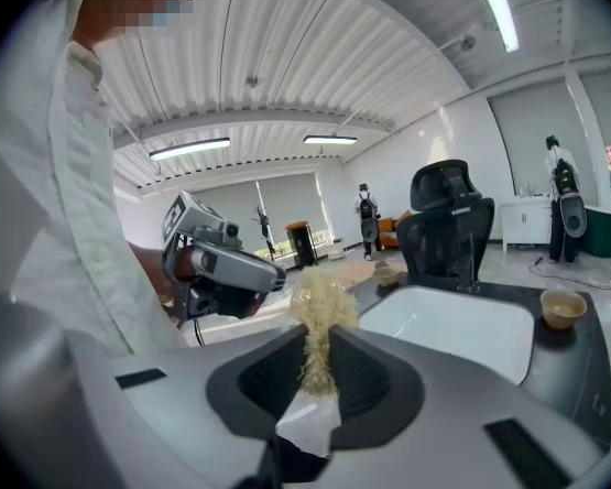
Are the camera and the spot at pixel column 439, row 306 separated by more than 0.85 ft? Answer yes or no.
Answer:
yes
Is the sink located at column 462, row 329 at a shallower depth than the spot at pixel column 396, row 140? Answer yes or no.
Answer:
yes
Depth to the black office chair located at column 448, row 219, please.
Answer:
about 1.7 ft
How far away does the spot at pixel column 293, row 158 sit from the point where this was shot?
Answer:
about 13.0 ft
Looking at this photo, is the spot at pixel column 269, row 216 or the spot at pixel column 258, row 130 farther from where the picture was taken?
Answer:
the spot at pixel column 269, row 216
